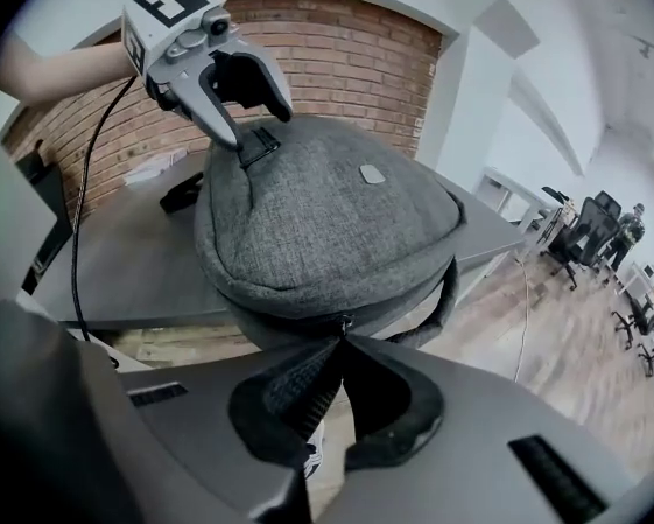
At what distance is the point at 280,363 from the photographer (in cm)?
7.0

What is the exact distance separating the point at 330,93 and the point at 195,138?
2.062 feet

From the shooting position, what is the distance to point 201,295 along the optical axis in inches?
6.79

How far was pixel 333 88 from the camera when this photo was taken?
563 mm

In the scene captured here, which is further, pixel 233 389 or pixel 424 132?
pixel 424 132

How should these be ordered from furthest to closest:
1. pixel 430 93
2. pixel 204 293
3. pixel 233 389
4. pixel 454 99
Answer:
pixel 430 93 > pixel 454 99 > pixel 204 293 > pixel 233 389

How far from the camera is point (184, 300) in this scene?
0.17 meters

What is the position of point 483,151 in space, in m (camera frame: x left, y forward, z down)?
(-0.906, 0.686, -0.641)

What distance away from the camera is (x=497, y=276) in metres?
1.14

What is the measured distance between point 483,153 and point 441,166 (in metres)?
0.35

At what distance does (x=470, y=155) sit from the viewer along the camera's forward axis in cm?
70.5

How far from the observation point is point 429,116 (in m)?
0.67

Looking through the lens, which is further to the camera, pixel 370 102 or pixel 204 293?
pixel 370 102

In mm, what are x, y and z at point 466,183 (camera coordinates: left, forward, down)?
(-875, 848, -484)

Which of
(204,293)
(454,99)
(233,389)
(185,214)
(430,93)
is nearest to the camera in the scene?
(233,389)

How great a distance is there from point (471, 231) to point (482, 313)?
3.597 feet

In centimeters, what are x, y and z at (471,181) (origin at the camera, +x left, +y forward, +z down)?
(-91.3, 84.0, -50.4)

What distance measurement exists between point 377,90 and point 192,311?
1.01m

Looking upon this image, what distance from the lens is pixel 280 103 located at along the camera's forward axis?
0.467 feet

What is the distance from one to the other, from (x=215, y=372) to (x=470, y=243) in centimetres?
34.5

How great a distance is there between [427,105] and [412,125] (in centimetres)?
14.5

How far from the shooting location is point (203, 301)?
0.550 feet

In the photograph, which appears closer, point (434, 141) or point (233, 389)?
point (233, 389)
